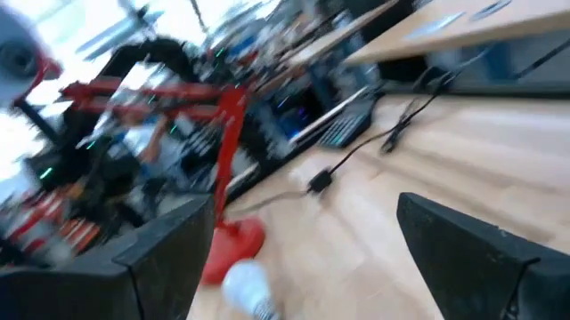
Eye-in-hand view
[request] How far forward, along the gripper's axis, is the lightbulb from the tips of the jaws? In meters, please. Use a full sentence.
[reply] Only counting the approach direction, the lightbulb is forward of the fingertip plane by 0.154 meters.
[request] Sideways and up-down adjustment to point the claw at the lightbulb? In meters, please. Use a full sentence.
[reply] The sideways and vertical offset from the gripper's axis to the lightbulb is 0.042 meters to the left and 0.212 meters down.
